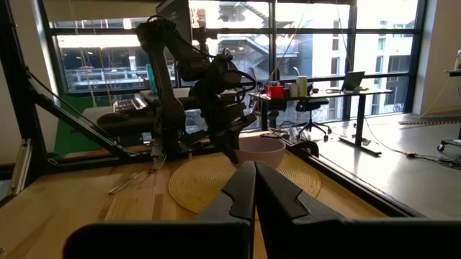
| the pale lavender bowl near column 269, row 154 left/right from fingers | Right 0.07 meters |
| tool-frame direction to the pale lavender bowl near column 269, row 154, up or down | Down |
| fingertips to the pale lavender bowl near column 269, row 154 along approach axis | 0.38 meters |
